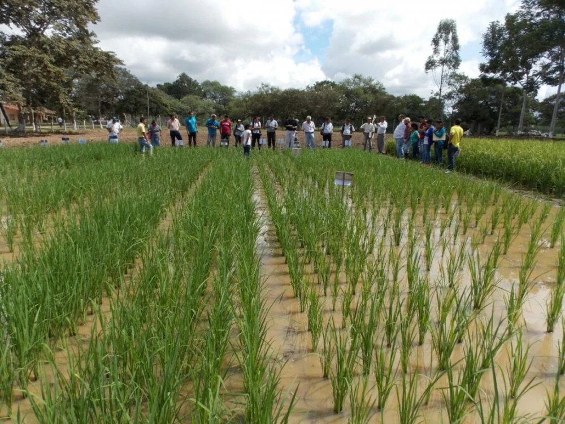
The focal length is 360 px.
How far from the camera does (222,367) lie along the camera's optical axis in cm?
163

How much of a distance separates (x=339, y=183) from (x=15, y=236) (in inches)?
122

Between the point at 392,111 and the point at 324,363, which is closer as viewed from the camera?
the point at 324,363

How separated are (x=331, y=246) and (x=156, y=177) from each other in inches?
128

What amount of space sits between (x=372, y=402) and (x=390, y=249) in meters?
1.55

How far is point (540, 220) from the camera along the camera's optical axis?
299cm

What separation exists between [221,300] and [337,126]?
40833mm

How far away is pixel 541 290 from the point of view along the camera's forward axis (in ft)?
7.73

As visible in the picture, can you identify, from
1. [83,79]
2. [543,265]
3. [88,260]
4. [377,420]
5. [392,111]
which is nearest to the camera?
[377,420]

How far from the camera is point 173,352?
110 centimetres

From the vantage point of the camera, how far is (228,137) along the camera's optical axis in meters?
11.8

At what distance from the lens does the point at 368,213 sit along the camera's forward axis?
4176mm

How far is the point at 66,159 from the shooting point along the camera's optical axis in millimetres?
7020

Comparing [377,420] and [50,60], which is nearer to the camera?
[377,420]

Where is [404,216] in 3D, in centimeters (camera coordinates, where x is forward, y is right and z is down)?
(420, 144, 5)

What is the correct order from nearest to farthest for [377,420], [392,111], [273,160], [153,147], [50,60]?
[377,420]
[273,160]
[153,147]
[50,60]
[392,111]

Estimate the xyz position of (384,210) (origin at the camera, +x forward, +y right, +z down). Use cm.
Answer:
(429, 123, -2)

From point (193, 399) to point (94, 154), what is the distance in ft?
27.3

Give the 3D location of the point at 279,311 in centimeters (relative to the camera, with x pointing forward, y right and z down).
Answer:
(211, -2, 59)

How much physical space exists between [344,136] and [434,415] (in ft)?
42.2

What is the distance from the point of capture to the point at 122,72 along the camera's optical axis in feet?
135

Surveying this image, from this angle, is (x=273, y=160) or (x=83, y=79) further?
(x=83, y=79)

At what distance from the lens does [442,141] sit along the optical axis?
8289mm
